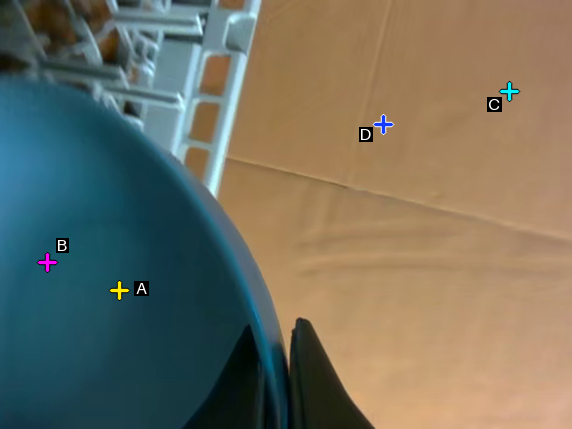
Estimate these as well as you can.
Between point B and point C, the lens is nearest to point B.
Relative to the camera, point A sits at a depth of 12.3 cm.
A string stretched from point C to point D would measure 11.7 cm.
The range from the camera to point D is 41.1 cm.
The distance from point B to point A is 2.9 cm.
